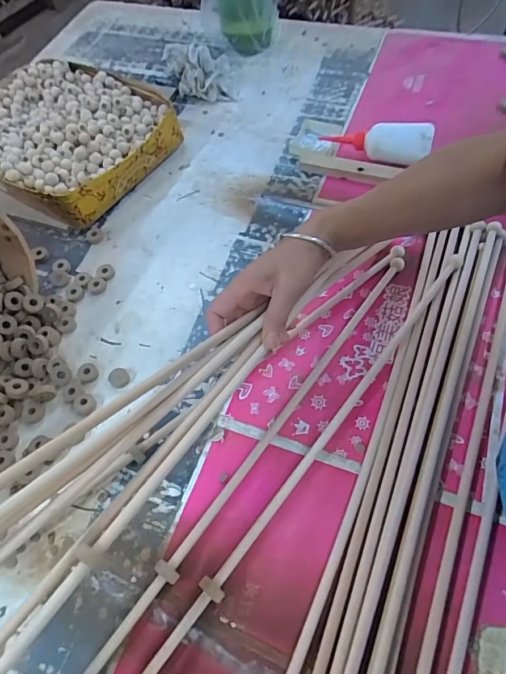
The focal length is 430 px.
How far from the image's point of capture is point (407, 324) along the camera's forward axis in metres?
0.527

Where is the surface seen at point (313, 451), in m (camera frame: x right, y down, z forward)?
(0.067, 0.127, 0.474)

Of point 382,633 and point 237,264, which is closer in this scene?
point 382,633

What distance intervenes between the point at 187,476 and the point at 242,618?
147 mm

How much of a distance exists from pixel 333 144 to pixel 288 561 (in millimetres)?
625

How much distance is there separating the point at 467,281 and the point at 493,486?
0.260m

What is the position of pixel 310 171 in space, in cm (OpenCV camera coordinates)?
(9.4, -27.0, 70.1)

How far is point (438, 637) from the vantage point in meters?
0.386

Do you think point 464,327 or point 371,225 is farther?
point 464,327

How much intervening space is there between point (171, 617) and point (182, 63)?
895 mm

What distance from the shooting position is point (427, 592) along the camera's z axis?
0.405m

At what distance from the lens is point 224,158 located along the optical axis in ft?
2.452

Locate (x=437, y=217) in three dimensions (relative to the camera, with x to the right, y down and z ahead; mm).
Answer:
(186, -121, 434)

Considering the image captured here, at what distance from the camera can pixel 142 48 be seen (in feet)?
3.150

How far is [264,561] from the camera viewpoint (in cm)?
42.9

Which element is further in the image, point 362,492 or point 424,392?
point 424,392

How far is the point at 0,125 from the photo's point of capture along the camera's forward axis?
750 millimetres

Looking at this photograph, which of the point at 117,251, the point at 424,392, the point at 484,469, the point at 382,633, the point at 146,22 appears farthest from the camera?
the point at 146,22

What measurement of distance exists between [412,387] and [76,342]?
0.437m

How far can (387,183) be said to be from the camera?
43.3 cm

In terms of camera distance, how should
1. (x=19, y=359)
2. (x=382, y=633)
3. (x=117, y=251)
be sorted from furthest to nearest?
1. (x=117, y=251)
2. (x=19, y=359)
3. (x=382, y=633)

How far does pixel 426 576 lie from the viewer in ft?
1.351

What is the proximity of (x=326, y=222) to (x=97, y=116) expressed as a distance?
1.683ft
